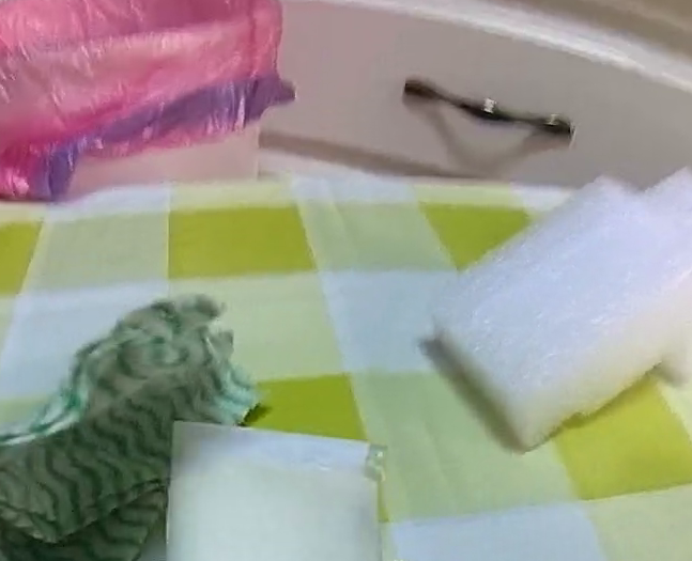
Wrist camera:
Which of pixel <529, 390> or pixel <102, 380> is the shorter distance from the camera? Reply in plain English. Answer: Pixel <102, 380>, I think.
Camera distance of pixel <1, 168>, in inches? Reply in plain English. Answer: Its depth is about 11.3 inches.
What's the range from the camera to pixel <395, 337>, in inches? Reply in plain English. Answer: Somewhere near 8.8 inches.
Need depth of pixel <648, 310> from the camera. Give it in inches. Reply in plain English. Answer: 6.9 inches.
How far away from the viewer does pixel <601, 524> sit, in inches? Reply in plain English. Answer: The camera is 6.5 inches from pixel <601, 524>.
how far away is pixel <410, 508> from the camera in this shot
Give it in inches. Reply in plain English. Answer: That's 6.5 inches.
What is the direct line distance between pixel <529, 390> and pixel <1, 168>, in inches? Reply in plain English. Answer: About 10.1 inches, straight-line.
